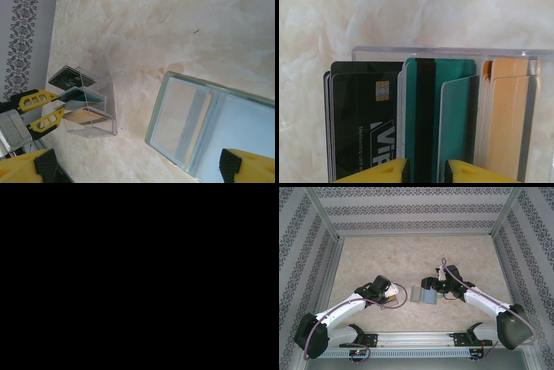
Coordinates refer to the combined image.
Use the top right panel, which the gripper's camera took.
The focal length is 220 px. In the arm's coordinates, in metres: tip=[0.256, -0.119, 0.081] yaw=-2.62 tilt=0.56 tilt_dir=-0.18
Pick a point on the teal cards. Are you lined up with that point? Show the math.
Teal cards: pixel (418, 100)
Spot straight below the gripper: (439, 157)
Gap right in the picture ~ -0.007 m
Gap up in the picture ~ 0.030 m
Picture right, in the arm's axes = (cos(yaw), sin(yaw)) = (cos(-2.62), sin(-2.62)) = (-0.867, -0.498)
Picture up, in the arm's axes = (-sin(yaw), cos(yaw)) = (0.498, -0.867)
Move = gap right * picture right + gap up * picture up = -0.007 * (-0.867, -0.498) + 0.030 * (0.498, -0.867) = (0.021, -0.023) m
Target = tip + move = (0.256, -0.119) + (0.021, -0.023) = (0.277, -0.142) m
Length of the move = sqrt(0.021**2 + (-0.023)**2) = 0.031 m
Lined up (within 0.02 m)? 0.031 >= 0.02, so no
